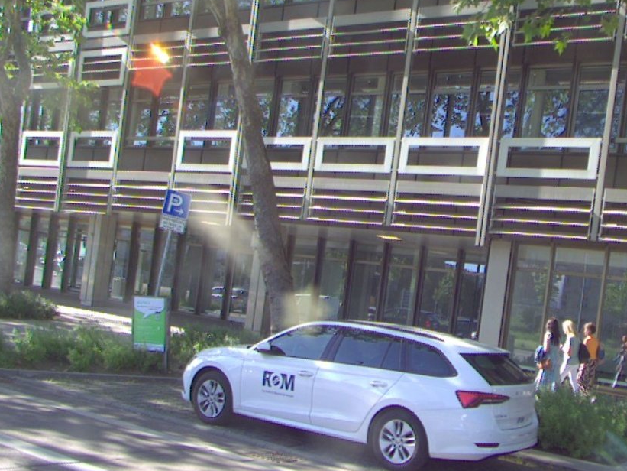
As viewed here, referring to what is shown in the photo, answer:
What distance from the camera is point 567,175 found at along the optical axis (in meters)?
15.7

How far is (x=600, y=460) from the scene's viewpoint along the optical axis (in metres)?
8.87

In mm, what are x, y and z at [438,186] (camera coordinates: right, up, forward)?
(2908, 1077, 17415)

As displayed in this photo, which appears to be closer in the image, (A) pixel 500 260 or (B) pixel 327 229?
(A) pixel 500 260

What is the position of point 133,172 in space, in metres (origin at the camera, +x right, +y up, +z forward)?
(-5.70, 1.89, 25.26)

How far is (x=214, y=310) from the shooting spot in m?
31.3

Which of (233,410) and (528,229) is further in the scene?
(528,229)

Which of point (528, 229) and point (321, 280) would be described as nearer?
point (528, 229)

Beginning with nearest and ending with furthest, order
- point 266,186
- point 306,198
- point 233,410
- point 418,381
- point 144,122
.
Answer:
point 418,381, point 233,410, point 266,186, point 306,198, point 144,122

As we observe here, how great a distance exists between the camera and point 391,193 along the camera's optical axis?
1818cm

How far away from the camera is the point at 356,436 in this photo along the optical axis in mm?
8028

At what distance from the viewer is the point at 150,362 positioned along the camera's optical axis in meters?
12.5

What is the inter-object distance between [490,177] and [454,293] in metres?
5.46

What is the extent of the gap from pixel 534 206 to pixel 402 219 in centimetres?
395

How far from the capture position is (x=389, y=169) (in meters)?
18.3

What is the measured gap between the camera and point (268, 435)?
8939 millimetres

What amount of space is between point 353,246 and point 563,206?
829 cm

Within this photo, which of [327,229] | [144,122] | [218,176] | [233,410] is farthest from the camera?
[144,122]

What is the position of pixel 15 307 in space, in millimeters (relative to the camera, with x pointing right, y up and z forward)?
(-7332, -1772, 19514)

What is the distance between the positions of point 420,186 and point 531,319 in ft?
15.5

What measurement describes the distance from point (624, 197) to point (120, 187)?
15.2 m

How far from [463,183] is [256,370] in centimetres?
1056

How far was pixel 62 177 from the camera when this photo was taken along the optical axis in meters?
25.5
